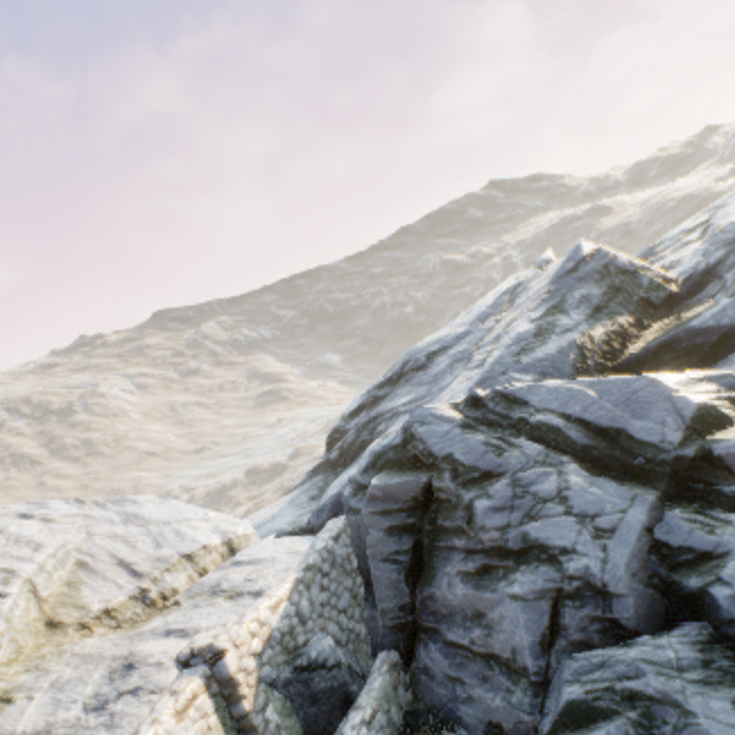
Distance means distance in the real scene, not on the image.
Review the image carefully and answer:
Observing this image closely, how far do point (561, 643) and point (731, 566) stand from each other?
2.43m

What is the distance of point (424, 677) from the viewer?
11915mm

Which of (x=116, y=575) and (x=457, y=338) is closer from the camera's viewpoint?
(x=116, y=575)

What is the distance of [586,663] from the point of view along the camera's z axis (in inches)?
351

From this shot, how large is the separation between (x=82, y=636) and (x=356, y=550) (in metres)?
5.61

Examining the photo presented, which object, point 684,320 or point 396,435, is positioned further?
point 684,320

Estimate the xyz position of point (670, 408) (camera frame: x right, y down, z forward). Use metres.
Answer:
(4.73, 0.70, 11.16)

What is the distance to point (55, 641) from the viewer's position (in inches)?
536

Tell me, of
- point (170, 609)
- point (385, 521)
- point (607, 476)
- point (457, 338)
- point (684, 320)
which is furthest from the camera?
point (457, 338)

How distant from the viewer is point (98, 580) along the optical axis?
1583 centimetres

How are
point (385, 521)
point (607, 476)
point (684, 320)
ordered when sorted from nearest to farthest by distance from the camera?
point (607, 476) < point (385, 521) < point (684, 320)

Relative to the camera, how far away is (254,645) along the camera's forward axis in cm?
987

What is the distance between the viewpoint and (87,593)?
1528 centimetres

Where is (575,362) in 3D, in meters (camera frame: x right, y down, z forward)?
(4.56, 0.00, 15.80)

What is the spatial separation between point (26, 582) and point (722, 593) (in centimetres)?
1303

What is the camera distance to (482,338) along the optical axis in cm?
1894

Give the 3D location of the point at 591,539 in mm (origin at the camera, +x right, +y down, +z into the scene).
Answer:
(3077, 2402, 9648)

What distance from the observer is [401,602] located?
484 inches

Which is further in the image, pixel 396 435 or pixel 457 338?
pixel 457 338

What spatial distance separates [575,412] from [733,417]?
2513mm

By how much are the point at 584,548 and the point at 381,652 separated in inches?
189

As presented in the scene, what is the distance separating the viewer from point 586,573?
9.29 m

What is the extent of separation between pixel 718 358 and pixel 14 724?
50.6ft
